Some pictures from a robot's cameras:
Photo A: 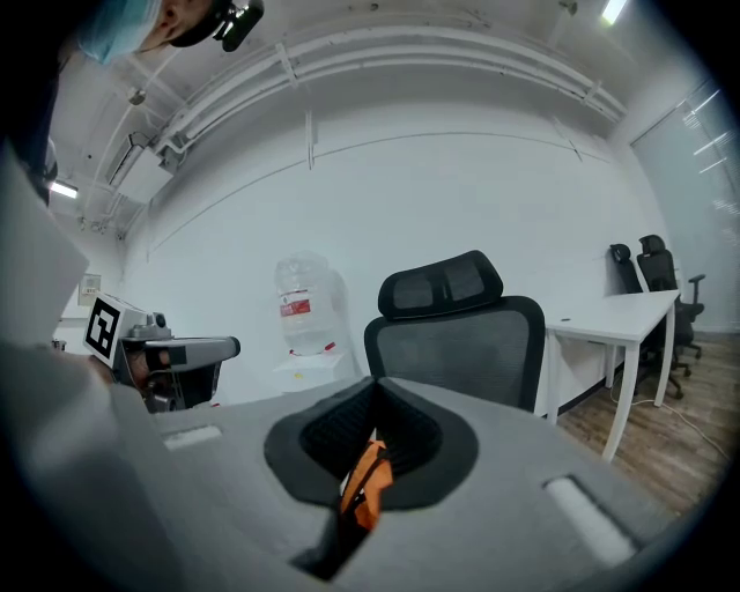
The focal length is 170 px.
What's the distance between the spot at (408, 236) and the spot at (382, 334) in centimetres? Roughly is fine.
About 61 centimeters

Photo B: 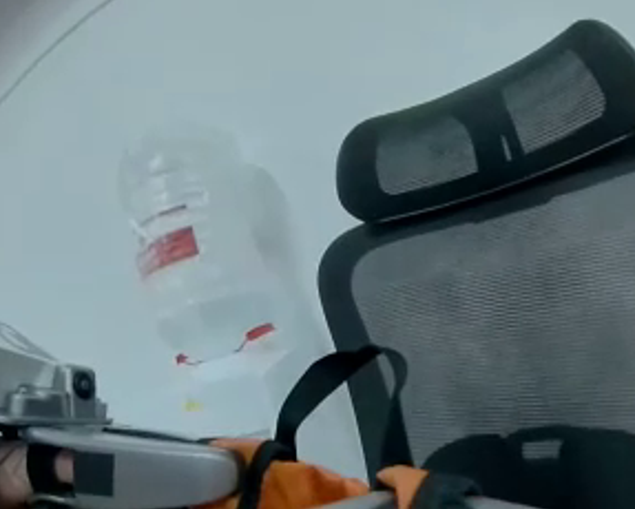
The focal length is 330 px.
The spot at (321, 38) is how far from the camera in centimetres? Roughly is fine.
About 86 centimeters

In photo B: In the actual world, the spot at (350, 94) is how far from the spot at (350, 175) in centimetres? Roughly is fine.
About 50 centimeters

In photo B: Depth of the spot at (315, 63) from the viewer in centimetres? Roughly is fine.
About 86 centimeters

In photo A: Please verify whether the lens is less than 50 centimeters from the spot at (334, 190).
No

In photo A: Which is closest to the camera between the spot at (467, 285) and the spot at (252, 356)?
The spot at (467, 285)

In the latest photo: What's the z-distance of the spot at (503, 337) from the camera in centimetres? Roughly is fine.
About 30 centimeters

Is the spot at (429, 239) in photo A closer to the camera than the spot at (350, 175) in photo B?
No

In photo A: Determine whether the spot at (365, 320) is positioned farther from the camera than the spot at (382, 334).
Yes

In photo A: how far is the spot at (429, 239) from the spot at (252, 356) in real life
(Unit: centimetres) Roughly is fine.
About 134 centimeters

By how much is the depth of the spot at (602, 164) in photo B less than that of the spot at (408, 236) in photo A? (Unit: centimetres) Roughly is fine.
69 centimeters

